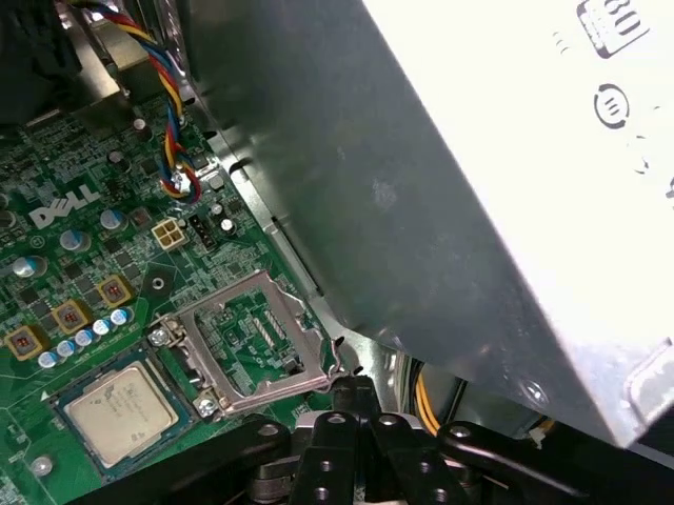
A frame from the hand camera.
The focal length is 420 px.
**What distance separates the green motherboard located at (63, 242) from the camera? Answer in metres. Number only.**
0.160

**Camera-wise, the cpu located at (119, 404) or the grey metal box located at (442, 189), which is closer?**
grey metal box

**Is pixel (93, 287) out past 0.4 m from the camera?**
Nope

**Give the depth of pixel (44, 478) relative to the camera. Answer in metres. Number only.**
0.163

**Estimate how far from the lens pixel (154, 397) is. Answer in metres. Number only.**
0.169

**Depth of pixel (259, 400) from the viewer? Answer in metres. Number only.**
0.182

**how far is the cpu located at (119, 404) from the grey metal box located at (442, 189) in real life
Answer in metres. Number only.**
0.162

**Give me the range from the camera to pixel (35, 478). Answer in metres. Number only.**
0.162

